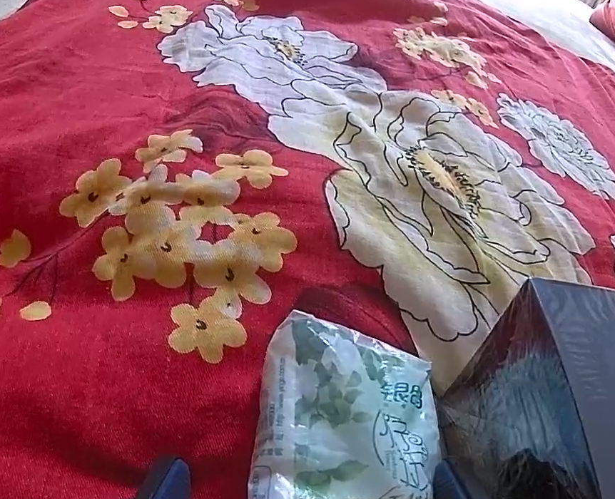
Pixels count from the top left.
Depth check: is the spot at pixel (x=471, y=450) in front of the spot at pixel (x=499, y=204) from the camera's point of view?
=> Yes.
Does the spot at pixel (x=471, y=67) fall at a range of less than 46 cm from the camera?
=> Yes.
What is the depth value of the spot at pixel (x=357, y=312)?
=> Approximately 15.0 cm.
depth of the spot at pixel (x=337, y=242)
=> Approximately 16.1 cm.
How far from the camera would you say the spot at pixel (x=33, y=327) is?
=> Approximately 12.1 cm.
